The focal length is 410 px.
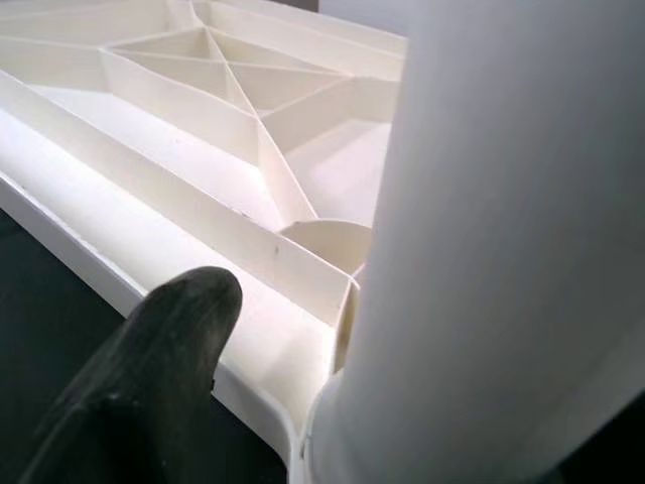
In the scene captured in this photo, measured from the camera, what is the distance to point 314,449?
7.9cm

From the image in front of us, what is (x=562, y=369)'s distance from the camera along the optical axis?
56 millimetres

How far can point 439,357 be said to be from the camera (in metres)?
0.061

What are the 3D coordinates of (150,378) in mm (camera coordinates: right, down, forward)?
(-25, 20, 59)

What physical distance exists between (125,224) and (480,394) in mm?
158

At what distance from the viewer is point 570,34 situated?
5.8 centimetres

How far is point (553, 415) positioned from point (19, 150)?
0.802ft

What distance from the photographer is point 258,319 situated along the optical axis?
0.140 metres

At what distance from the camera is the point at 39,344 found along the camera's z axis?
13.9 centimetres

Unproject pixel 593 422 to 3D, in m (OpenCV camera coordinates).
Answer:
(0.042, 0.029, 0.063)

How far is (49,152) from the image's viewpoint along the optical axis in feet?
0.677

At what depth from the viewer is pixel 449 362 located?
0.060 meters

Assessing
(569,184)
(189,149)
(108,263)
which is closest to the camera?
(569,184)

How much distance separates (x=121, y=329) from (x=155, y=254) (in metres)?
0.102

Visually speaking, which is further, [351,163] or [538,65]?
[351,163]

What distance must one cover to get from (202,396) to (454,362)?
0.141ft

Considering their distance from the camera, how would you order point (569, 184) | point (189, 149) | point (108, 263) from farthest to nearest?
1. point (189, 149)
2. point (108, 263)
3. point (569, 184)

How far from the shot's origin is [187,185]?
0.551 ft

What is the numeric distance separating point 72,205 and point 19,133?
7.3 cm

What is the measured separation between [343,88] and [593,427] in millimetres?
234

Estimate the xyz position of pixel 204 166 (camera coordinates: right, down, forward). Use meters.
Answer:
(-0.062, -0.036, 0.215)

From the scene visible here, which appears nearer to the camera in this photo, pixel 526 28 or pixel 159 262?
pixel 526 28

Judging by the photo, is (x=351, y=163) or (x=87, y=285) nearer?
(x=87, y=285)
